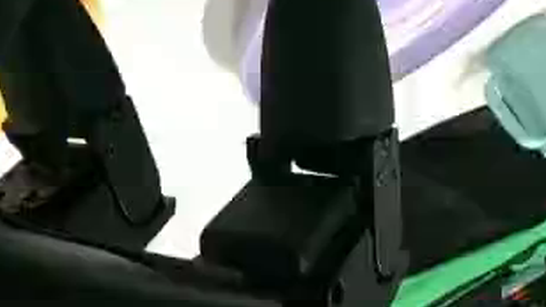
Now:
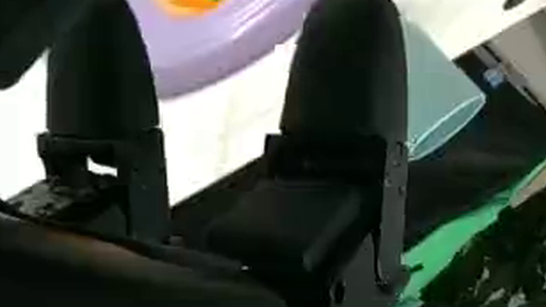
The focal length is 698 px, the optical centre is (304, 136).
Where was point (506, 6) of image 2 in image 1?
out of view
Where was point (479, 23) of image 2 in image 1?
out of view
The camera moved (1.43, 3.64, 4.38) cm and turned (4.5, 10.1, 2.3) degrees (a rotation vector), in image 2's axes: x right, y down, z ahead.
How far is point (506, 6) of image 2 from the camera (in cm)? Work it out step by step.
Same point in image 1: out of view, so can't triangulate
Estimated depth ≈ 70.5 cm
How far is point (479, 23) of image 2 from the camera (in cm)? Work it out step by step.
Same point in image 1: out of view, so can't triangulate
Estimated depth ≈ 69.9 cm
